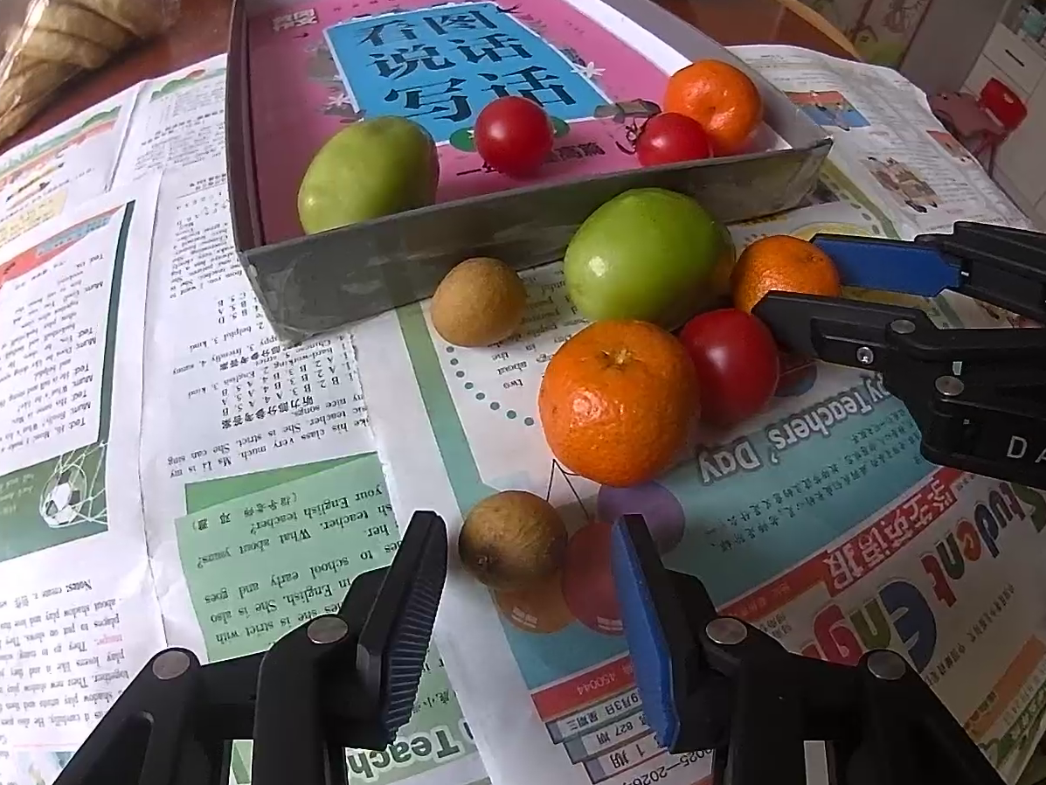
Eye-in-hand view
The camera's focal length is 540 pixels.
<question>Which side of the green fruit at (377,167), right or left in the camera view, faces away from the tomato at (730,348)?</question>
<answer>left</answer>
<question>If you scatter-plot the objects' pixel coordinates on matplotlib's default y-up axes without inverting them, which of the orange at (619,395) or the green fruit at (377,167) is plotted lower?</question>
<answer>the green fruit</answer>
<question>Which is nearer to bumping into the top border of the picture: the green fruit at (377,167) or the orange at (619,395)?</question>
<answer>the green fruit</answer>
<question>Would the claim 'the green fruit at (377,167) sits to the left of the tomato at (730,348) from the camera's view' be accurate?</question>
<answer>yes</answer>
